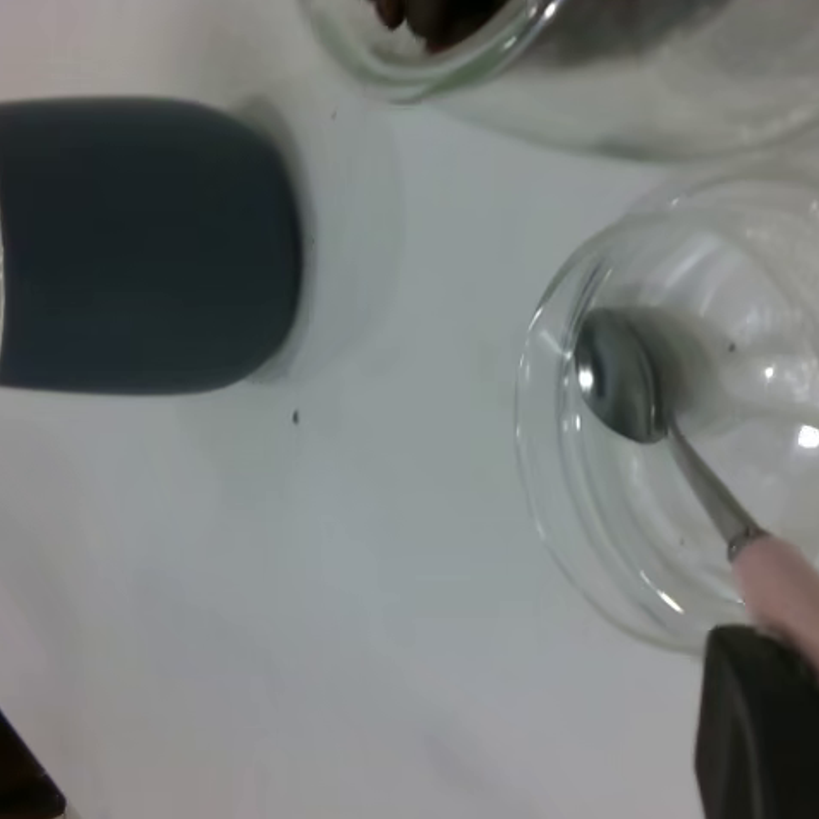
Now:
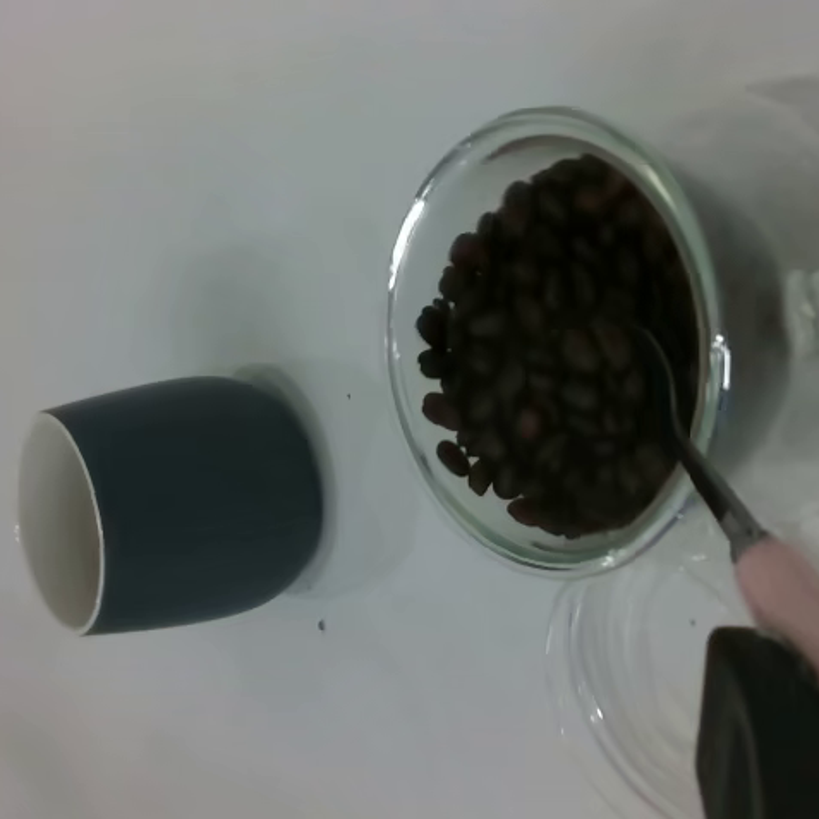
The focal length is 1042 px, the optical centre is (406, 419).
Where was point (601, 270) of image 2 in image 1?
out of view
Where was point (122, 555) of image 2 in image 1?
[24, 273]
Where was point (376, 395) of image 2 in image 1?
[362, 108]
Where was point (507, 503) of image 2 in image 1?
[419, 51]
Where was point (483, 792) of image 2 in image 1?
[452, 610]
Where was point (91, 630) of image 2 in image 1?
out of view
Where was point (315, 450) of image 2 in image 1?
[295, 198]
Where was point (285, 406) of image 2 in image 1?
[267, 145]
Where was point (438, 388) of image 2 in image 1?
out of view
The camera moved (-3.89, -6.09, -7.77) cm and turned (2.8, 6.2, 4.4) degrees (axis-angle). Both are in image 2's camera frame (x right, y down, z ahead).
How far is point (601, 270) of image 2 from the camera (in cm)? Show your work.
Same point in image 1: out of view, so can't triangulate
Depth ≈ 20.4 cm
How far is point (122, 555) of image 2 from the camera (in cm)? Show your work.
Same point in image 1: (24, 273)
Lens distortion: small
Without the rotation = (24, 273) rotated by (-2.8, -6.2, -4.4) degrees = (-116, 354)
Parallax in x = -116 − 122 = -238 px
Pixels from centre = -116 − 406 = -522 px
Depth = (focal length × move right − pixels from centre × move ahead) ÷ parallax = (1042 × (-3.89) − (-522) × (-7.77)) ÷ (-238) = (-4053.38 − 4055.94) ÷ (-238) = -8109.32 ÷ (-238) = 34.1 cm
